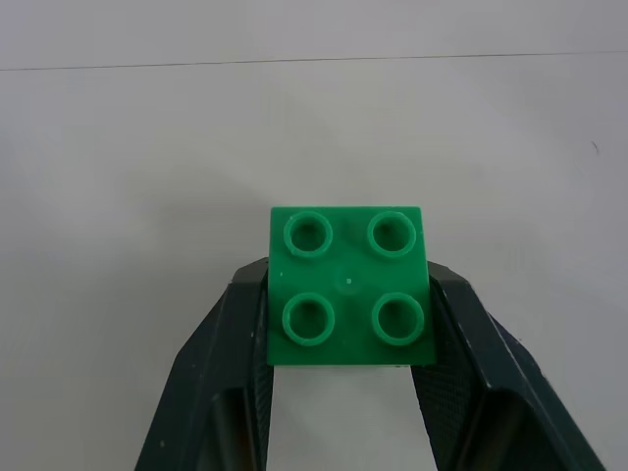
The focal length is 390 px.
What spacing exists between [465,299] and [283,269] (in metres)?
0.036

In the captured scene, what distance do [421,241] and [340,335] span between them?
0.025 metres

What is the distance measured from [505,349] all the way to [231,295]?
0.049m

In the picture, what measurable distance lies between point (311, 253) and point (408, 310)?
2.2 centimetres

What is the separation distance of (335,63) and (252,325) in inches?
4.92

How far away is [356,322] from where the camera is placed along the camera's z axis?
0.248ft

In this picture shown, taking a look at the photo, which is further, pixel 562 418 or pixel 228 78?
pixel 228 78

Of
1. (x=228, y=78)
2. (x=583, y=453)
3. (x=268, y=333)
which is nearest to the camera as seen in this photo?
(x=583, y=453)

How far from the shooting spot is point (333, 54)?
0.519 ft

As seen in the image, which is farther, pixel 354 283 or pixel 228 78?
pixel 228 78

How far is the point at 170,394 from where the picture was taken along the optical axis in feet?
0.198

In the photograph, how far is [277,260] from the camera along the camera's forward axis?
0.265ft

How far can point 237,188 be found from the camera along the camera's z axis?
0.419 ft

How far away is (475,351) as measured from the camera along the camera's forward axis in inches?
2.42

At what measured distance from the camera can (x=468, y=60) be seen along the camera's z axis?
0.511 feet

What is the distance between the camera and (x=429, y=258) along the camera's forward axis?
0.360ft

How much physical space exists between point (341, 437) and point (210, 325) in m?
0.036

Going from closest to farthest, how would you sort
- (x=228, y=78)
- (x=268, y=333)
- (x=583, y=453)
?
(x=583, y=453) → (x=268, y=333) → (x=228, y=78)

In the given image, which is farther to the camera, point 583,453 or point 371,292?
point 371,292

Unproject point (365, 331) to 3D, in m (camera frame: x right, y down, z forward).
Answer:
(0.010, 0.018, 0.075)

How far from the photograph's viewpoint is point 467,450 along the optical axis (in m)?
0.064

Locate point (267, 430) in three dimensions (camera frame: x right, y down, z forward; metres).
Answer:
(-0.009, 0.037, 0.073)

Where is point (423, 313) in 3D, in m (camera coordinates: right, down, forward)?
(0.022, 0.015, 0.076)
